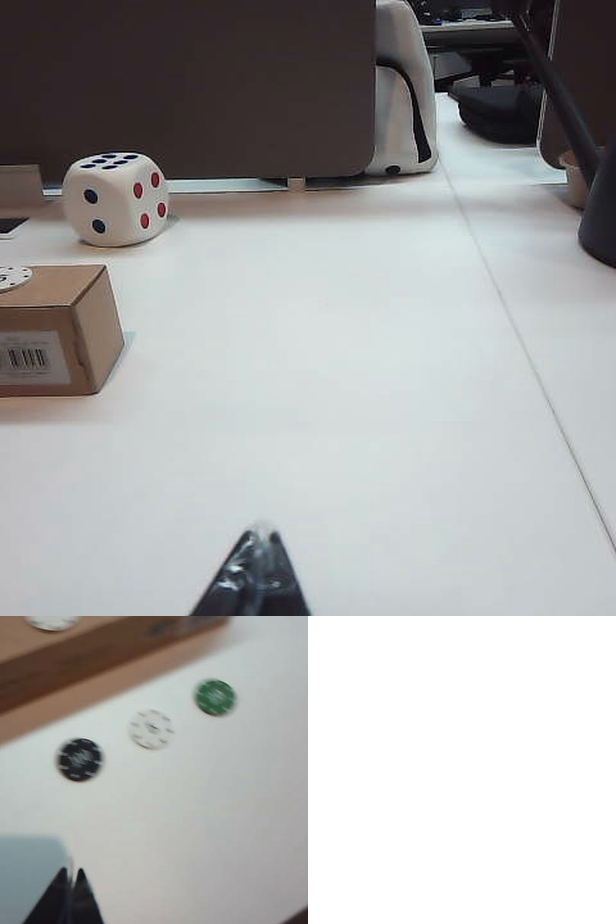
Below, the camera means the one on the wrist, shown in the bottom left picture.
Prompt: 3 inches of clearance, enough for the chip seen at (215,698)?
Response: Yes.

